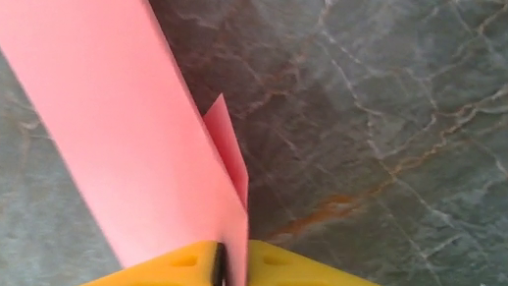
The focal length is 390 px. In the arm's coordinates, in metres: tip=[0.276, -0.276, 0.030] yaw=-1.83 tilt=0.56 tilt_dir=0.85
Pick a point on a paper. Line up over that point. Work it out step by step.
Paper: at (70, 20)
Spot straight below the gripper: (260, 226)
Error right in the picture ≈ -0.071 m
Error up in the picture ≈ 0.059 m
Picture right, in the arm's axes = (cos(yaw), sin(yaw)) = (cos(-1.83), sin(-1.83)) = (-0.256, -0.967)
Picture up, in the arm's axes = (-sin(yaw), cos(yaw)) = (0.967, -0.256)
Move = error right · picture right + error up · picture up = -0.071 · (-0.256, -0.967) + 0.059 · (0.967, -0.256) = (0.075, 0.054) m
Target = tip + move = (0.276, -0.276) + (0.075, 0.054) = (0.351, -0.222) m
Length of the move = √(0.075² + 0.054²) = 0.092 m
Lined up before moving (within 0.02 m)? 0.092 ≥ 0.02, so no
